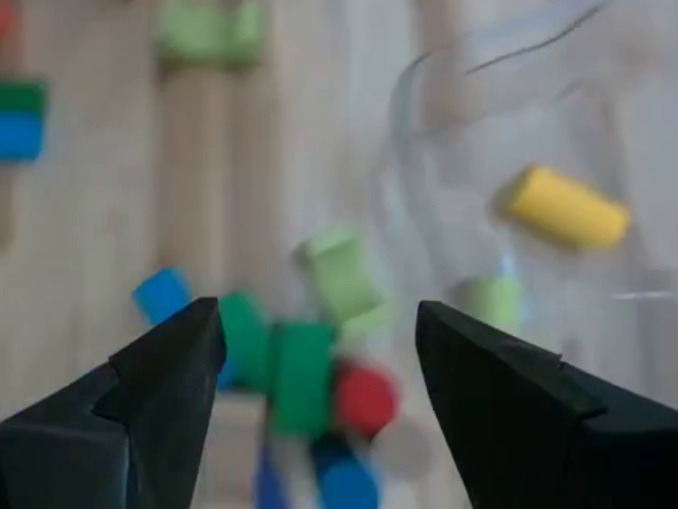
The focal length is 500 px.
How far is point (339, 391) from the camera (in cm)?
24.6
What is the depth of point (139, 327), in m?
0.304
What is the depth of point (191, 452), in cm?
8.5
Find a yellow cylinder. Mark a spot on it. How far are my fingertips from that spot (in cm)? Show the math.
Where the fingertips would meet: at (324, 319), depth ≈ 10.9 cm
Yellow cylinder: at (555, 205), depth ≈ 28.9 cm
Ahead = object depth − fingertip depth = 28.9 − 10.9 = 18.0 cm
Right of the fingertips ≈ 15.3 cm
Down from the fingertips ≈ -3.5 cm
Straight-line distance = √(ahead² + right² + down²) = √(18.0² + 15.3² + (-3.5)²) = 23.9 cm
